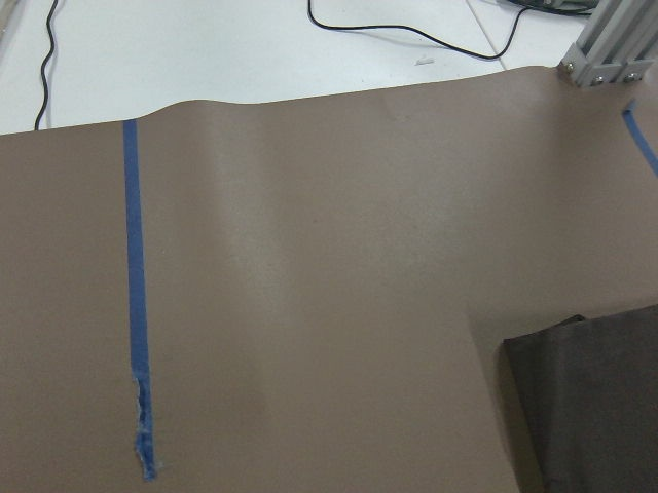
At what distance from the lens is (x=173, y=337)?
279mm

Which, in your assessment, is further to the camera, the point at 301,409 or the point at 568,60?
the point at 568,60

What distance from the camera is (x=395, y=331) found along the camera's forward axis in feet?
0.980

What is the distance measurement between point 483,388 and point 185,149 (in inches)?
9.94

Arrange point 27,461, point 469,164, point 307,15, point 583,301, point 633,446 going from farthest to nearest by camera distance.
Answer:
point 307,15, point 469,164, point 583,301, point 633,446, point 27,461

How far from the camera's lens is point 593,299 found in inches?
12.81

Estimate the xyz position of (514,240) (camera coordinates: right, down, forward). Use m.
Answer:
(0.131, -0.006, 0.338)

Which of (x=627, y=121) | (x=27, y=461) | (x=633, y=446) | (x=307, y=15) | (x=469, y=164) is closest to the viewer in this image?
(x=27, y=461)

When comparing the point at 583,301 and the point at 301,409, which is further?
the point at 583,301

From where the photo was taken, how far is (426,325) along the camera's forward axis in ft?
0.994

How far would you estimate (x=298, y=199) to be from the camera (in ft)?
1.082

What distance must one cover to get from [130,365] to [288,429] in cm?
9.6

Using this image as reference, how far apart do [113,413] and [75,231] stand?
11.6 centimetres

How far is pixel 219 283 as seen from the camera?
29.7 centimetres

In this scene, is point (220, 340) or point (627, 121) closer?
point (220, 340)

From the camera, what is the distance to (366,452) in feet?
0.875

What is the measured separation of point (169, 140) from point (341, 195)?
128 millimetres

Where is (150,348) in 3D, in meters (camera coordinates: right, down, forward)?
(-0.103, 0.057, 0.275)

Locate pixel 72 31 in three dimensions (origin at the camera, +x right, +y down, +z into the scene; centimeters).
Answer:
(-26.8, -22.8, 49.7)

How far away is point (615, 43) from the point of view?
1.317 feet

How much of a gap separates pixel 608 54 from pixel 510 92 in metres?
0.096

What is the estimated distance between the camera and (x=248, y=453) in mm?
259

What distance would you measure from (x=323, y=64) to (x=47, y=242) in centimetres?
34.6
